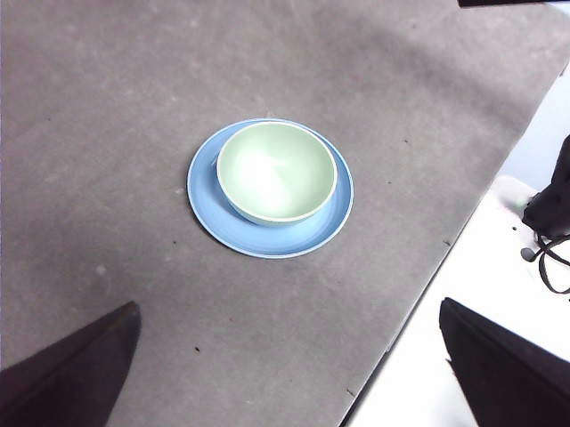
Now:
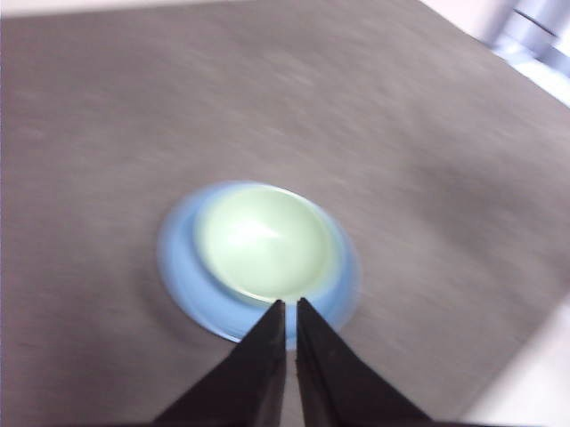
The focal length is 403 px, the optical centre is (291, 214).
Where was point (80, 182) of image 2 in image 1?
out of view
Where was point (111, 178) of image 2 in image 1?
[18, 212]
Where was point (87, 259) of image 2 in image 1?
[25, 306]
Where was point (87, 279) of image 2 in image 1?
[33, 326]
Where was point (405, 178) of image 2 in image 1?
[319, 111]
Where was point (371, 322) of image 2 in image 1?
[314, 273]
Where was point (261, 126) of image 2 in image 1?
[158, 99]
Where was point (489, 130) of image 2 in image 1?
[395, 25]
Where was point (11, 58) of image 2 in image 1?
out of view
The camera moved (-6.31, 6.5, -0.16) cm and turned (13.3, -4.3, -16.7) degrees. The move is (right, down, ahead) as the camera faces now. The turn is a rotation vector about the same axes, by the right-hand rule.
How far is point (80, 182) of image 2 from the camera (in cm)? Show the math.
Match in image 1: out of view, so can't triangulate
Depth by eye: about 46.6 cm
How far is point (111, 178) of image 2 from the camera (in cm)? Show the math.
Match in image 1: (18, 212)
Lens distortion: small
With the camera's turn undone = (18, 212) rotated by (-13.3, 4.3, 16.7) degrees = (57, 232)
Disparity in x = 57 - 111 = -54 px
Pixels from centre = 57 - 291 = -234 px
Depth = (focal length * move right - pixels from centre * move ahead) / disparity = (403 * (-6.31) - (-234) * (-0.16)) / (-54) = (-2542.93 - 37.44) / (-54) = -2580.37 / (-54) = 47.8 cm
